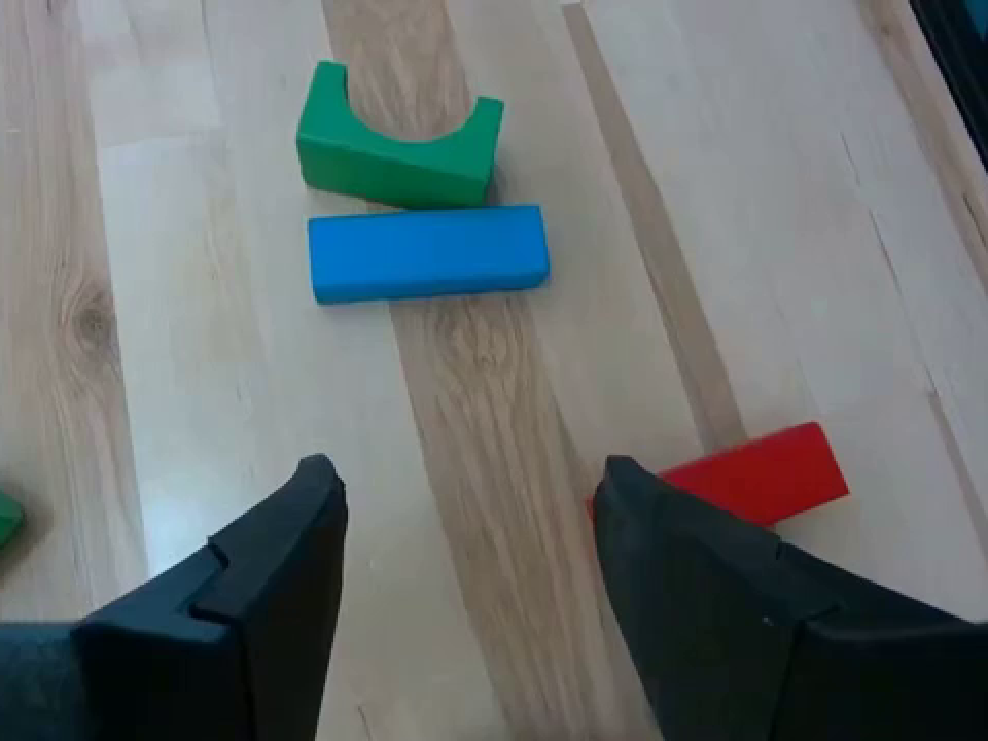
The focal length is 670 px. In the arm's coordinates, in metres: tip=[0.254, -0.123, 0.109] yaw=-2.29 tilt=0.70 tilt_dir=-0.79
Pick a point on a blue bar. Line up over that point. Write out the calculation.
Blue bar: pixel (470, 250)
Going straight down, the gripper lands at: (421, 551)
Gap right in the picture ≈ 0.014 m
Gap up in the picture ≈ 0.089 m
Picture right, in the arm's axes = (cos(yaw), sin(yaw)) = (cos(-2.29), sin(-2.29)) = (-0.659, -0.752)
Picture up, in the arm's axes = (-sin(yaw), cos(yaw)) = (0.752, -0.659)
Move = gap right · picture right + gap up · picture up = 0.014 · (-0.659, -0.752) + 0.089 · (0.752, -0.659) = (0.058, -0.069) m
New position = tip + move = (0.254, -0.123) + (0.058, -0.069) = (0.312, -0.192) m
Distance to move = √(0.058² + (-0.069)²) = 0.090 m
Lined up to begin with (within 0.02 m)? 0.090 ≥ 0.02, so no
